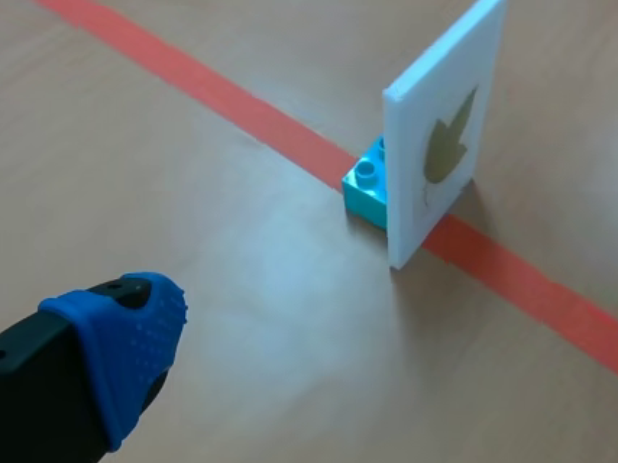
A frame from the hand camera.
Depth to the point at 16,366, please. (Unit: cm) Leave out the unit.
8
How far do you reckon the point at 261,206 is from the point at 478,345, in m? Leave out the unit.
0.11
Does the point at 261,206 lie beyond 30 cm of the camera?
no
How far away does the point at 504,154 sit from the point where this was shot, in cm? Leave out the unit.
25
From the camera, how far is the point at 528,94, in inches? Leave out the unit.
10
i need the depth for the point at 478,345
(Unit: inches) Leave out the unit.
8
